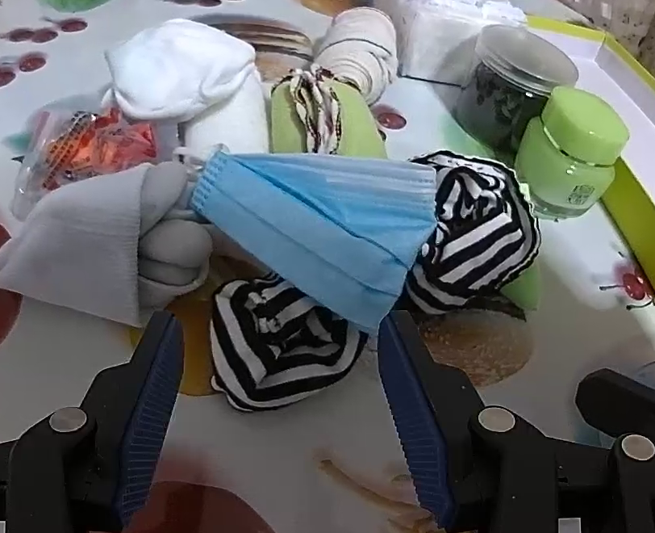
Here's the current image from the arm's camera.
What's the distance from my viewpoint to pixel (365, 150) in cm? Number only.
22.4
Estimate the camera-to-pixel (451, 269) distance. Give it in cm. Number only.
19.8
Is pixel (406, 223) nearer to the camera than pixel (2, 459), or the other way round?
pixel (2, 459)
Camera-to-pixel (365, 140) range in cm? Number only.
22.7
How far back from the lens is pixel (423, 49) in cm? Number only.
30.7
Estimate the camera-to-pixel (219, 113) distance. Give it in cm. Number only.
23.7
